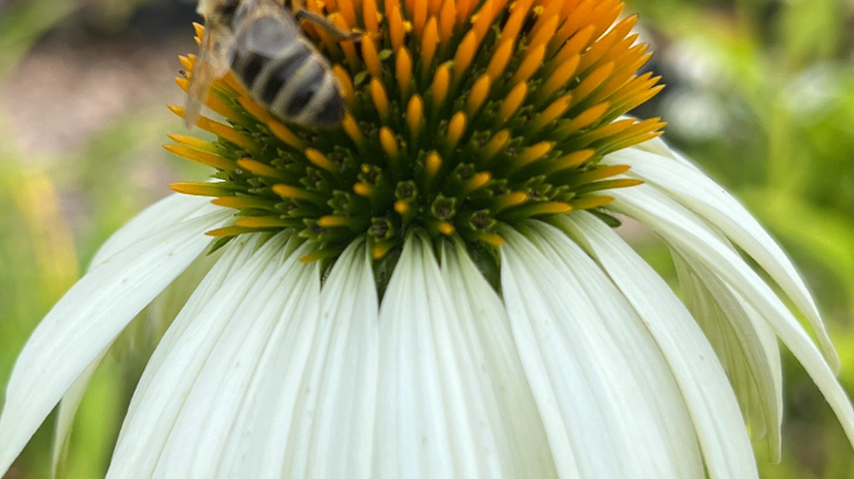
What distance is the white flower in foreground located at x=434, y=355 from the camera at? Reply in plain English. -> Approximately 4.2 inches.
